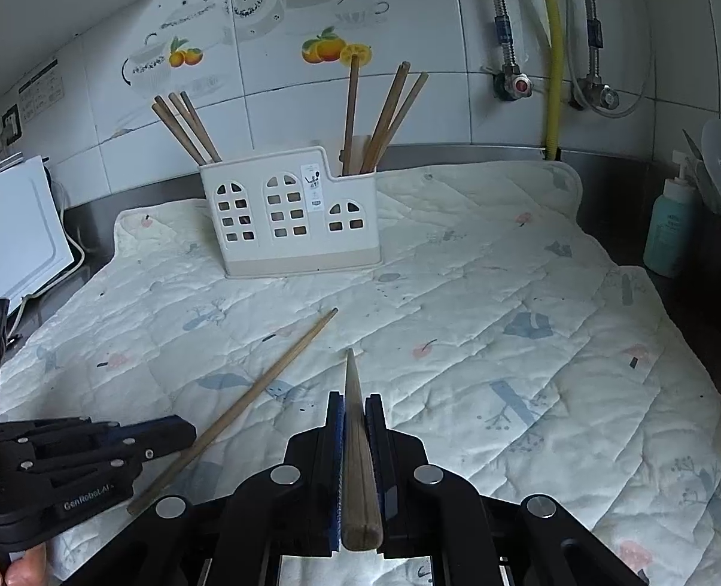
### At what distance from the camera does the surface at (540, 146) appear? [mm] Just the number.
468

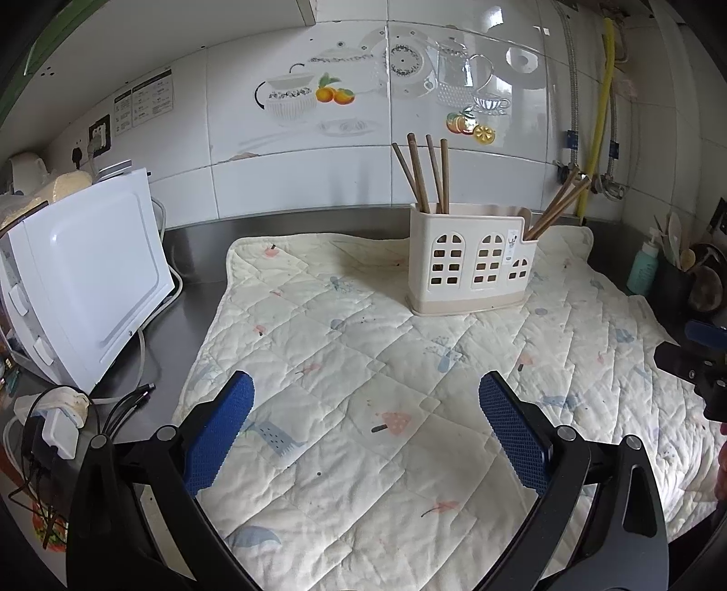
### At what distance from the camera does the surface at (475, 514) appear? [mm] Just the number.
151

